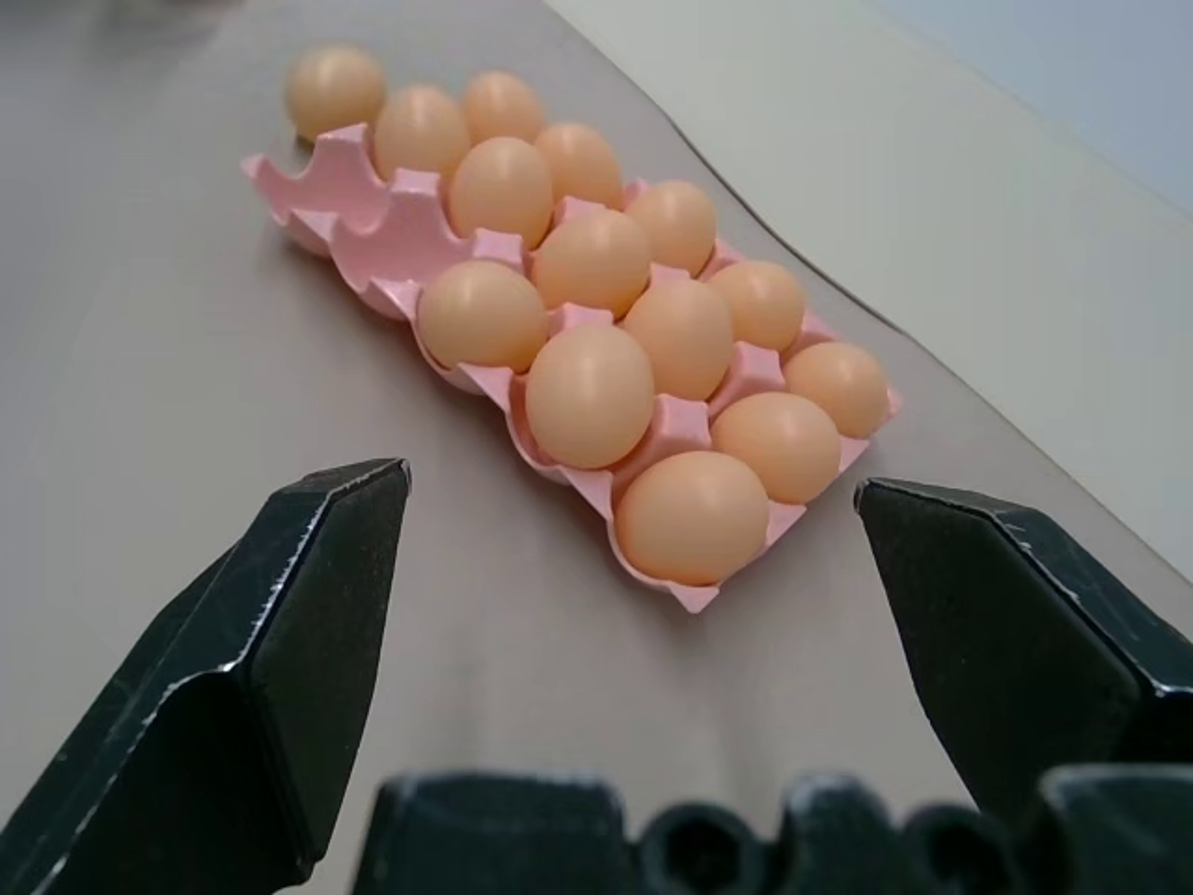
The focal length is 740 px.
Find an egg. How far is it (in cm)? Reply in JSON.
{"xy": [690, 521], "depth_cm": 20.8}
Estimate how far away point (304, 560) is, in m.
0.07
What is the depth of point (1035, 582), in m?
0.07
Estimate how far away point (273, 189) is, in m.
0.27
